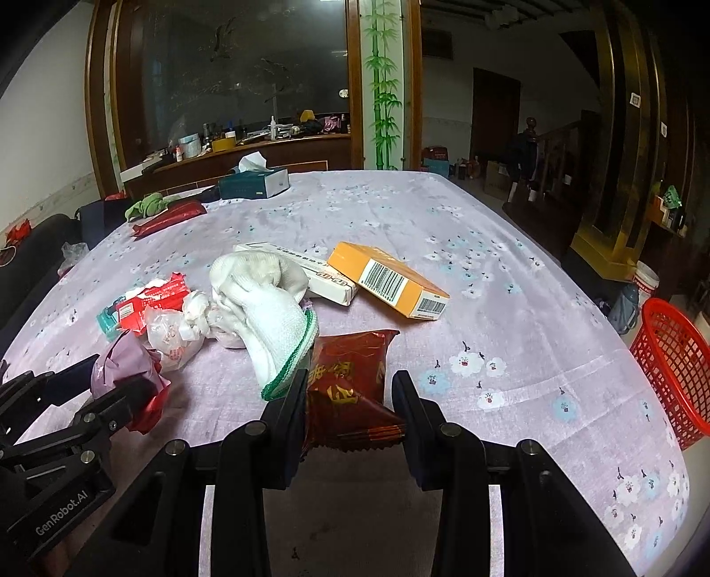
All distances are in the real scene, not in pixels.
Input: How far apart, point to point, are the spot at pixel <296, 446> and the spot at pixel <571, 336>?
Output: about 23.3 centimetres
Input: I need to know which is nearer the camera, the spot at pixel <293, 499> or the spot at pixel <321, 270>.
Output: the spot at pixel <293, 499>
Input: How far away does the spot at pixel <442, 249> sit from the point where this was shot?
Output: about 30.3 centimetres
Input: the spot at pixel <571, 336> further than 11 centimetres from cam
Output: yes
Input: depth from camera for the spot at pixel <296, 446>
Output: about 8.2 centimetres
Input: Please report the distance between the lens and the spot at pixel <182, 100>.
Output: about 84.8 centimetres
